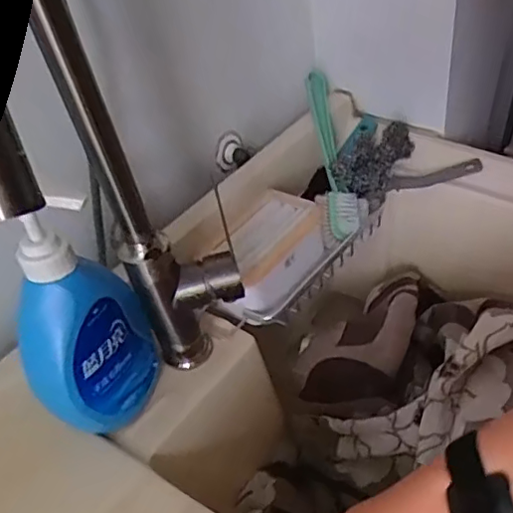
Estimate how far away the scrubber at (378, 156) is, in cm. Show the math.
Opposite edges: (396, 120), (349, 192)
Physical size across the line of sight ≈ 9.6 cm
Size in the image = √((396 - 349)² + (192 - 120)²) = 86 px
Focal length ≈ 580 px
Distance = focal length × physical size / size in the image = 580 × 9.6 / 86 = 64.7 cm
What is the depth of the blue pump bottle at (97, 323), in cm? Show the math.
Opposite edges: (34, 211), (94, 433)
Physical size across the line of sight ≈ 17.1 cm
Size in the image = √((94 - 34)² + (433 - 211)²) = 230 px
Distance = focal length × physical size / size in the image = 580 × 17.1 / 230 = 43.1 cm
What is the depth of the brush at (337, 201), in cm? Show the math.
Opposite edges: (322, 72), (347, 240)
Physical size across the line of sight ≈ 19.0 cm
Size in the image = √((347 - 322)² + (240 - 72)²) = 170 px
Distance = focal length × physical size / size in the image = 580 × 19.0 / 170 = 64.8 cm
